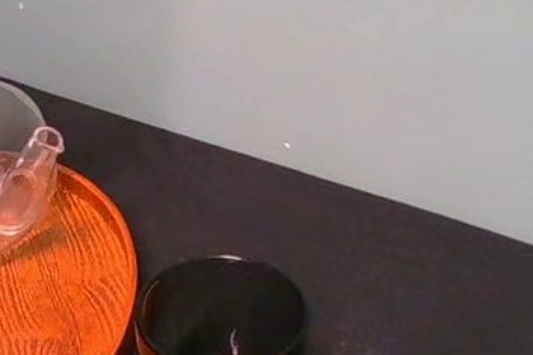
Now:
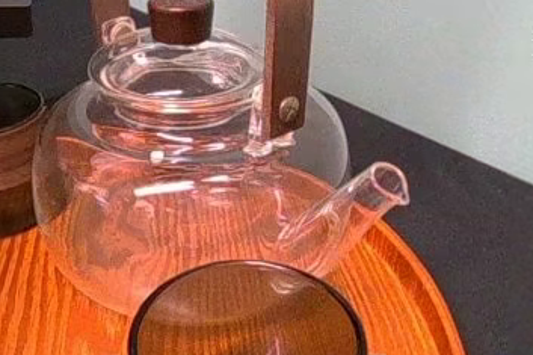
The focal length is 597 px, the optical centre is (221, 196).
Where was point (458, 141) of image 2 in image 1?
[164, 121]
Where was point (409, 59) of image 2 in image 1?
[118, 62]
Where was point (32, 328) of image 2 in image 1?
out of view
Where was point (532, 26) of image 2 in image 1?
[190, 29]
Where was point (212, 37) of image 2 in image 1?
out of view
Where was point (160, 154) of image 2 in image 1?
out of view
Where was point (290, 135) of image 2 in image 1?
out of view
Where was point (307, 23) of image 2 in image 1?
out of view
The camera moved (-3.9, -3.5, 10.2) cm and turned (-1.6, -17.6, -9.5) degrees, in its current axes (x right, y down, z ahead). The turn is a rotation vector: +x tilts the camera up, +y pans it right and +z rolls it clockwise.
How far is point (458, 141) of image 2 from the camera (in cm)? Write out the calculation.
Same point in image 1: (164, 121)
Lens distortion: small
Without the rotation = (164, 121) rotated by (1.6, 17.6, 9.5) degrees = (364, 109)
Parallax in x = 364 - 458 = -94 px
Pixels from centre = 364 - 221 = 143 px
Depth = (focal length × move right - pixels from centre × move ahead) / parallax = (597 × (-3.9) - 143 × 10.2) / (-94) = (-2328.3 - 1458.6) / (-94) = -3786.9 / (-94) = 40.3 cm
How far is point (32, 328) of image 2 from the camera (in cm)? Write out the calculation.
Same point in image 1: out of view, so can't triangulate
Depth by eye ≈ 24.9 cm
